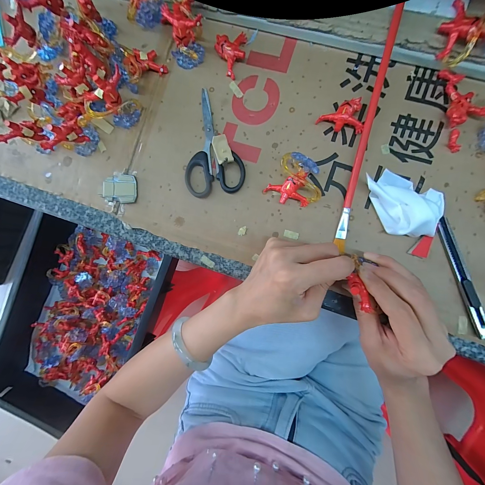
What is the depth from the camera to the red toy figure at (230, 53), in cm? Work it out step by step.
Edges: (240, 33), (234, 80)
Physical size parallel to the image plane ≈ 5.6 cm
Size in the image = √((240 - 234)² + (80 - 33)²) = 47 px
Focal length ≈ 230 px
Depth = focal length × physical size / size in the image = 230 × 5.6 / 47 = 27.4 cm
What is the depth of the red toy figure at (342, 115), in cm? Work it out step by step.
Edges: (315, 123), (363, 124)
Physical size parallel to the image plane ≈ 5.2 cm
Size in the image = √((363 - 315)² + (124 - 123)²) = 48 px
Depth = focal length × physical size / size in the image = 230 × 5.2 / 48 = 24.9 cm
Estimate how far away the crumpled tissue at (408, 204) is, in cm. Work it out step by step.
Edges: (371, 202), (444, 202)
Physical size parallel to the image plane ≈ 7.3 cm
Size in the image = 444 - 371 = 73 px
Depth = focal length × physical size / size in the image = 230 × 7.3 / 73 = 23.0 cm
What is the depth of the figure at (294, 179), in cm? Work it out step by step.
Edges: (307, 157), (280, 203)
Physical size parallel to the image plane ≈ 5.7 cm
Size in the image = √((307 - 280)² + (203 - 157)²) = 53 px
Depth = focal length × physical size / size in the image = 230 × 5.7 / 53 = 24.7 cm
